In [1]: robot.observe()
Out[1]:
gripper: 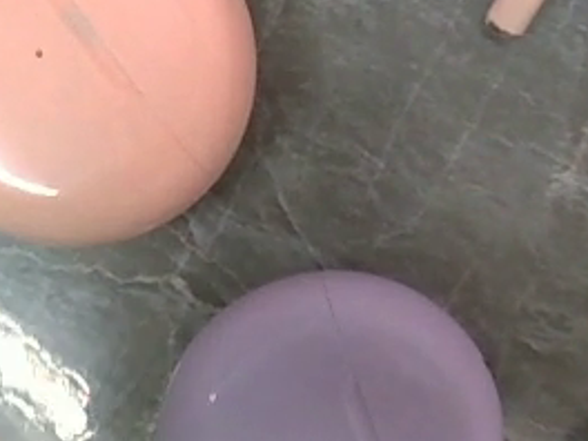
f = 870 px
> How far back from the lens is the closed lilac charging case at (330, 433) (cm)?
Around 11.8 cm
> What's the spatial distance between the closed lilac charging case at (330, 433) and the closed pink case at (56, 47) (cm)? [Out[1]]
Around 6.1 cm
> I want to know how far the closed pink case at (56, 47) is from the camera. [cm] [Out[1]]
Around 11.5 cm
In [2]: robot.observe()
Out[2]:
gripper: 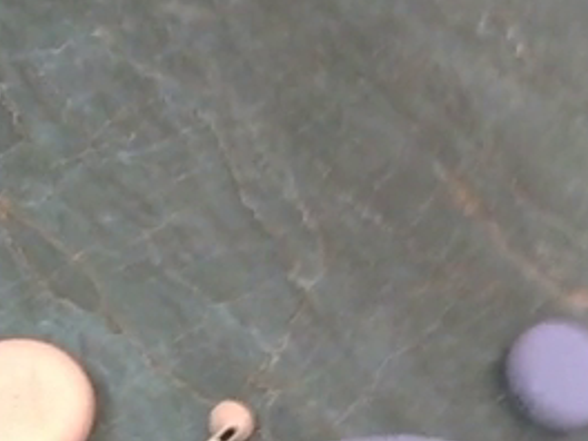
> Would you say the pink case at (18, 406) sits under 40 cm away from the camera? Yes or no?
Yes
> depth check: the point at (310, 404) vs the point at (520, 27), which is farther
The point at (520, 27)
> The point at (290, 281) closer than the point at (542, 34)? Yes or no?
Yes
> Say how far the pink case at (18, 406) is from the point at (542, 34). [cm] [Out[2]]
Around 36.6 cm
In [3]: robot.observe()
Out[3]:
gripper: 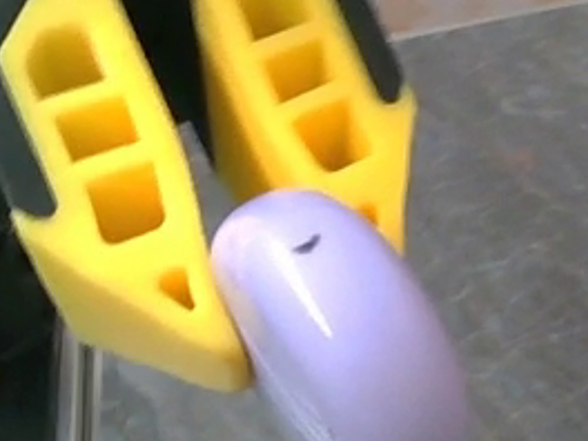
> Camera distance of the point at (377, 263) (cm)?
Around 11.0 cm
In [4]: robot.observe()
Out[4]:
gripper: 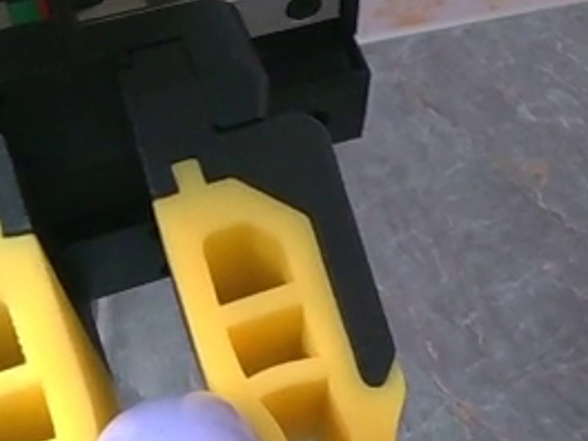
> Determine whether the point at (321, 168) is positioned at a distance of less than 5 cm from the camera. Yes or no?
No
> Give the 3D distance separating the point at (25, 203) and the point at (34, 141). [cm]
Around 1.7 cm
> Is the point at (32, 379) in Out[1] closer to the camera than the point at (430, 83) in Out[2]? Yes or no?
Yes
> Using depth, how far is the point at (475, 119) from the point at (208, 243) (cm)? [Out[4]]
Around 48.9 cm
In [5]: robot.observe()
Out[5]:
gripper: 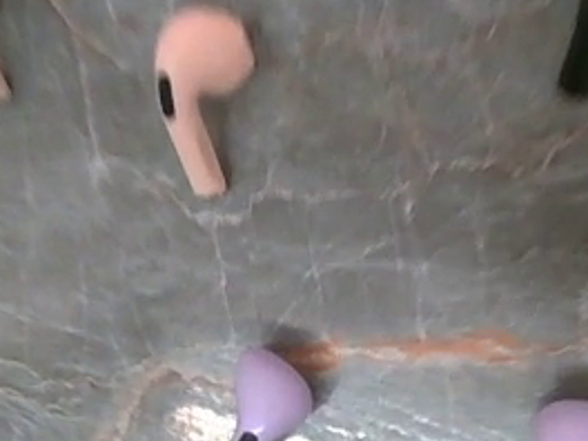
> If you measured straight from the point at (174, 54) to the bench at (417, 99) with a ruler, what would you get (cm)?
Around 4.2 cm
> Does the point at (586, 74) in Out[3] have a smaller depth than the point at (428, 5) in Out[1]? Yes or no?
No
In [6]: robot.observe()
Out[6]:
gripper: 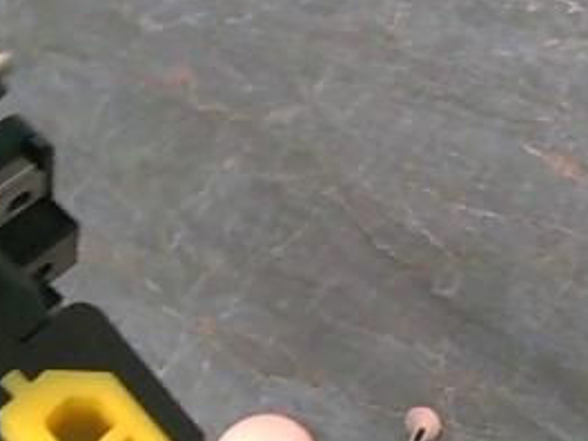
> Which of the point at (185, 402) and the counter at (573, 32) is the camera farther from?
The counter at (573, 32)
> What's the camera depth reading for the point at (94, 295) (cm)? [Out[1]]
Around 13.7 cm
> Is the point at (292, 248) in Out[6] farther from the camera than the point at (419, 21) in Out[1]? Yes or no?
Yes
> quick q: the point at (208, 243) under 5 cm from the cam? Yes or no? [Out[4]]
No
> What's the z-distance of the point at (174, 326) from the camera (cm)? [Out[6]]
Around 45.7 cm
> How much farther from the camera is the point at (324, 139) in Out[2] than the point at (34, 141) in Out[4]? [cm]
29.2 cm
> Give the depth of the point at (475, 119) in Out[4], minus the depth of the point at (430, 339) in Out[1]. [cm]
46.2 cm
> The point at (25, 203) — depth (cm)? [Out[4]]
Around 11.8 cm
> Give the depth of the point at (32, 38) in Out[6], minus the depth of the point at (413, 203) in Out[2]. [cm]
19.5 cm
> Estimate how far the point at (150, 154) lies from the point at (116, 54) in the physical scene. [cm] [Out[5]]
Around 2.0 cm
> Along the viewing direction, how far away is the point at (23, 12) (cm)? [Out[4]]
Around 12.7 cm
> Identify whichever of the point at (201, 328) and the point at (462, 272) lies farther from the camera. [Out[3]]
The point at (462, 272)
